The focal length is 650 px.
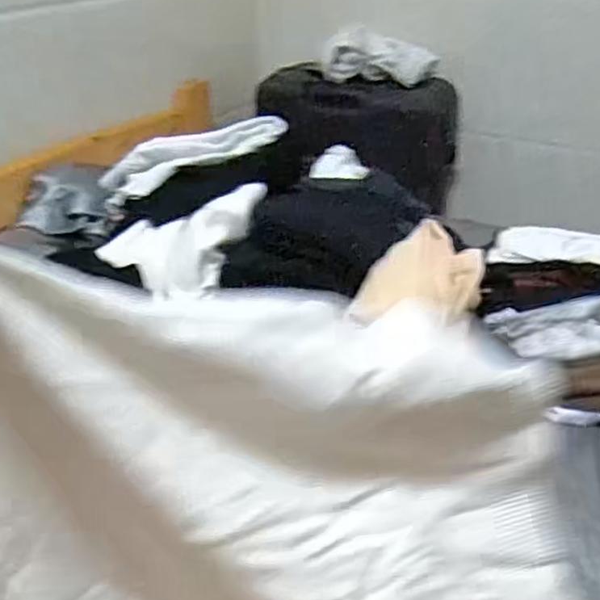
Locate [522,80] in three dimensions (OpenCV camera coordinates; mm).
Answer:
(571, -552, 1777)

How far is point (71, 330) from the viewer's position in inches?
14.11

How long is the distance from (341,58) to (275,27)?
395mm

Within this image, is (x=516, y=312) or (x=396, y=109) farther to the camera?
(x=396, y=109)

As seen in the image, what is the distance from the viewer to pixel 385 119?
1688 millimetres

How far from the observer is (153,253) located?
1032 millimetres

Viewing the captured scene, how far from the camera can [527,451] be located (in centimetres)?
49.4

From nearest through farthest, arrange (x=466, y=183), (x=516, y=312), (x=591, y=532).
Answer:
(x=591, y=532), (x=516, y=312), (x=466, y=183)

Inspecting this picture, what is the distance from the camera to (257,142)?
1177 millimetres

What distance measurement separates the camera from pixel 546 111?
176.7 cm

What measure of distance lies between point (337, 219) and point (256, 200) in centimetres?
14.9

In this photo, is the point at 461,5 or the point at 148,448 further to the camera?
the point at 461,5

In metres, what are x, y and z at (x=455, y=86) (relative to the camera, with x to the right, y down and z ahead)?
(0.413, -0.555, 1.837)

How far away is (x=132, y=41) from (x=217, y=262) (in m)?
1.072

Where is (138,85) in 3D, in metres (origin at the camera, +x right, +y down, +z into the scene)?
(-0.440, -0.570, 1.862)

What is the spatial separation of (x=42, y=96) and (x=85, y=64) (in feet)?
0.477

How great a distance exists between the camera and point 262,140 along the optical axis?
117.8 cm

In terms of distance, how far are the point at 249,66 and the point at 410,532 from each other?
174.0 cm

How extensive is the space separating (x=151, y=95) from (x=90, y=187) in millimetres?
724

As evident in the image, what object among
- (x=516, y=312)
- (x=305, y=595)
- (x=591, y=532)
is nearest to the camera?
(x=305, y=595)

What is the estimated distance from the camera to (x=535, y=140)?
5.906 ft

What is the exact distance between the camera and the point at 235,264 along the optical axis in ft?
3.347
